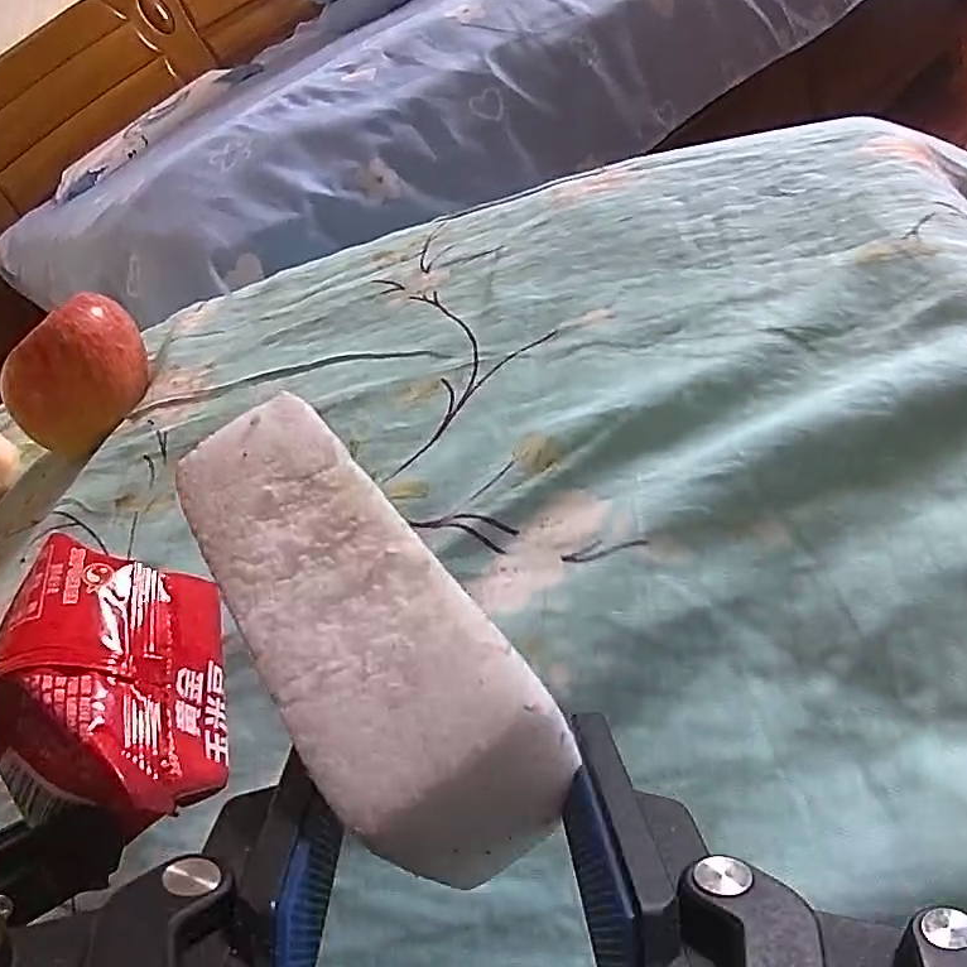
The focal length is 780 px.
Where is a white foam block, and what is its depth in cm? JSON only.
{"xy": [427, 732], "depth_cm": 8.7}
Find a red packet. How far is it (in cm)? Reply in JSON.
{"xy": [104, 703], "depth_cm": 14.9}
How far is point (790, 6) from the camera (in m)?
0.853
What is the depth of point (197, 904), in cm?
7.5
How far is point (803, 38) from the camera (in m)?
0.884
